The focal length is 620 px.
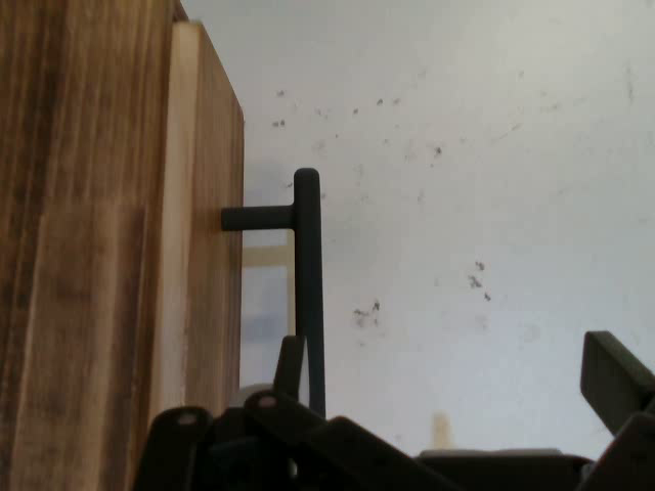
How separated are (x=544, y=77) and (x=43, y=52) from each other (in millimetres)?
310

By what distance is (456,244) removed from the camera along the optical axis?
39.4 centimetres

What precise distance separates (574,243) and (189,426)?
324mm

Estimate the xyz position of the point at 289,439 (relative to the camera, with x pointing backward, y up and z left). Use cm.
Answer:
(-11.7, -3.7, 0.7)

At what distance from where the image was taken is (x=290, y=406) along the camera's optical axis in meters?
0.13

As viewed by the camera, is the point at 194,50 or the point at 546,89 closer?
the point at 194,50

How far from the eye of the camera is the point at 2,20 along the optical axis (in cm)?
30.9

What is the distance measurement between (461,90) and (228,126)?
0.536ft

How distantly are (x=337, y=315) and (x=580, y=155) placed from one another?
18.9 cm

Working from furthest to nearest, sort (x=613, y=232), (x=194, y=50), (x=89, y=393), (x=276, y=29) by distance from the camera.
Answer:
1. (x=276, y=29)
2. (x=613, y=232)
3. (x=194, y=50)
4. (x=89, y=393)

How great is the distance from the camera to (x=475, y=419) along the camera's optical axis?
1.184ft

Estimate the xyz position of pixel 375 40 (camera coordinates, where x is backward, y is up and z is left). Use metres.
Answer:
(-0.448, 0.148, -0.034)

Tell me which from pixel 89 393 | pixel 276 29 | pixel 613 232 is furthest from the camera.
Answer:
pixel 276 29

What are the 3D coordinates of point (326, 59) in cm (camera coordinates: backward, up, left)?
(-44.7, 13.4, 0.1)

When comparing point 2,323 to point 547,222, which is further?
point 547,222

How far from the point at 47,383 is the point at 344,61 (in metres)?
0.30

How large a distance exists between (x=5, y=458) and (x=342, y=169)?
0.26 m

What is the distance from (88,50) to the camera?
0.30 metres

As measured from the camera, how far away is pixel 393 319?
384 millimetres

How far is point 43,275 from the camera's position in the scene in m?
0.27

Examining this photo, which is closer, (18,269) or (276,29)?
(18,269)

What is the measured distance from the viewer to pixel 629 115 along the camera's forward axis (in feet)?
1.34

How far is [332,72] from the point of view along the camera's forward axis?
44.4 cm
